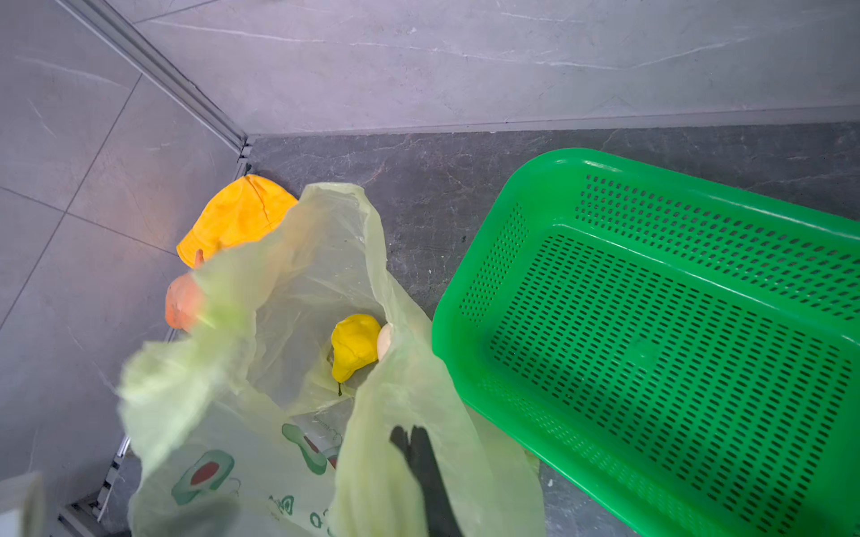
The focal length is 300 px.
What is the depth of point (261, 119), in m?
0.632
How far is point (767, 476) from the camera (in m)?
0.266
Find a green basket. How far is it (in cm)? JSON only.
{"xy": [646, 323], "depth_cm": 32.8}
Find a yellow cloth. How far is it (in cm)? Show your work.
Location: (246, 209)
Endpoints: (179, 256), (280, 187)
Apparent size = sqrt((280 - 179)^2 + (256 - 187)^2) = 122 px
Real size: about 24.6 cm
Distance = focal length * real size / apparent size = 300 * 24.6 / 122 = 60.5 cm
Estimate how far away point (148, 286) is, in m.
0.584
